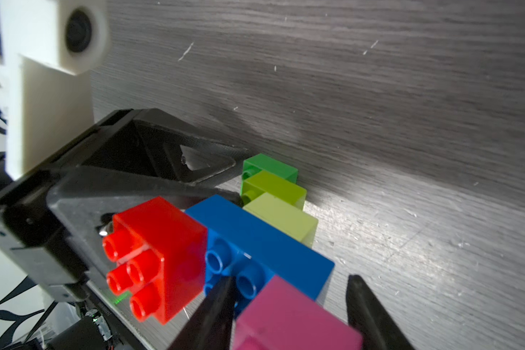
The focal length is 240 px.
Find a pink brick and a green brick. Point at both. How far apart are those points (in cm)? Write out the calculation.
Pink brick: pixel (287, 330), depth ≈ 6.8 cm
Green brick: pixel (290, 220), depth ≈ 11.2 cm
Gap across the image ≈ 1.6 cm
Depth gap = 11.2 - 6.8 = 4.4 cm
Straight-line distance = sqrt(gap across the image^2 + depth gap^2) = sqrt(1.6^2 + 4.4^2) = 4.7 cm
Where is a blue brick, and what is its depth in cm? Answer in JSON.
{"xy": [256, 252], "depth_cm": 8.8}
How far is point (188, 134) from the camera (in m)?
0.158
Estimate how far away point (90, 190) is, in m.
0.105
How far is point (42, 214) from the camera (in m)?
0.109
